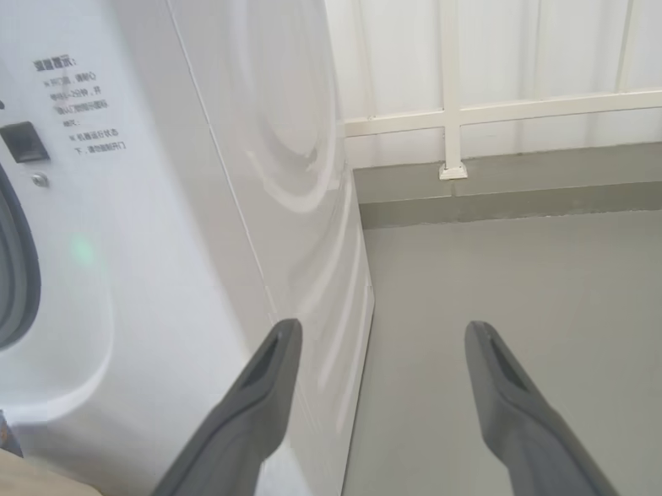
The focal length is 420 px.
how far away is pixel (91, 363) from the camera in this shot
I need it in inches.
13.3 inches, roughly.
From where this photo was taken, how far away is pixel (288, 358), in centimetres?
The camera is 9.1 centimetres from pixel (288, 358).
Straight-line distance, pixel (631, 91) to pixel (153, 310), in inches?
Approximately 39.9 inches.
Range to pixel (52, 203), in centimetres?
It's 26.5 centimetres away.
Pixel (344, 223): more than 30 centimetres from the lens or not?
yep
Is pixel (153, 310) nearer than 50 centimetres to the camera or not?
yep
